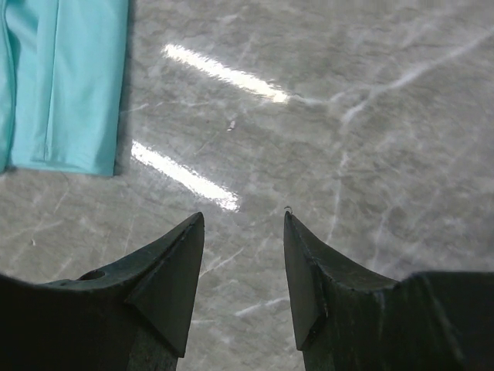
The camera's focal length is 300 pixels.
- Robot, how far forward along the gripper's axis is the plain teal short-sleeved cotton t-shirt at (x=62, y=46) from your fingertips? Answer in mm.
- That'd be 205 millimetres.
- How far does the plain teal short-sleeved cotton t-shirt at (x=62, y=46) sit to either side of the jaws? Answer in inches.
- Maybe 7.1 inches to the left.
